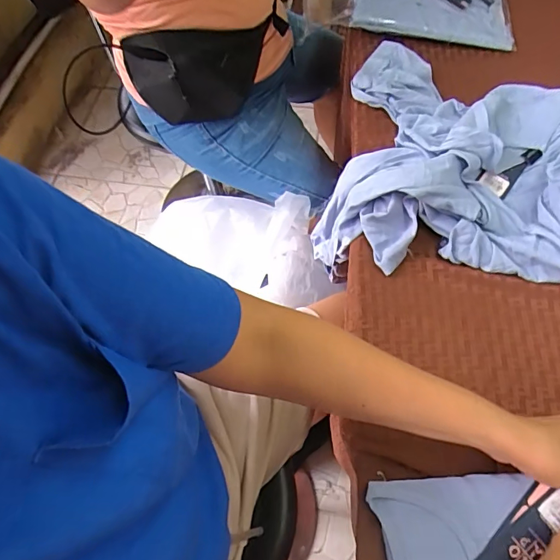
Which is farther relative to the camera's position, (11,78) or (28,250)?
(11,78)

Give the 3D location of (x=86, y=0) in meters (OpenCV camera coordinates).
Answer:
(-0.224, -0.325, 0.516)

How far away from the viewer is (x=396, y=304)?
1.762 ft

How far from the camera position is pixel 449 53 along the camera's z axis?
695 mm

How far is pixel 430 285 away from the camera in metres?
0.540

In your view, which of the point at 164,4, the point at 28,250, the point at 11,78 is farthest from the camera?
the point at 11,78

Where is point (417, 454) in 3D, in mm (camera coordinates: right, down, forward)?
(142, 180, 442)

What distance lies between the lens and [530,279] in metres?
0.515

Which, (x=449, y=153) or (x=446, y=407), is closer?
(x=446, y=407)

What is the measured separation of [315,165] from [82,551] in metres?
0.735

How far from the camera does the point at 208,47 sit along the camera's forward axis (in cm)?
72.5

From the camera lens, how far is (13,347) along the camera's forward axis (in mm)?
244

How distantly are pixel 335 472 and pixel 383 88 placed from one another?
2.745 feet

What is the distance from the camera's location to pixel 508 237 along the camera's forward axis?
529 mm

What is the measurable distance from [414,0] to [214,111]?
383mm

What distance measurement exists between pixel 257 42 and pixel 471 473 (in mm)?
735

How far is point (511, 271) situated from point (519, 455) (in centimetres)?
24.3

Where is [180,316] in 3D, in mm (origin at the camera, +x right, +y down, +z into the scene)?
(-69, 25, 308)

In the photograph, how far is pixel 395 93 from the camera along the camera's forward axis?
2.059 feet

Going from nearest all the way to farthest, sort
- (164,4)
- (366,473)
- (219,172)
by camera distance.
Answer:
1. (366,473)
2. (164,4)
3. (219,172)

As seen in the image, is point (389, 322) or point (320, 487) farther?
point (320, 487)

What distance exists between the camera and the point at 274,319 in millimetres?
366

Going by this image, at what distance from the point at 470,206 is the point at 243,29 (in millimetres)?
490
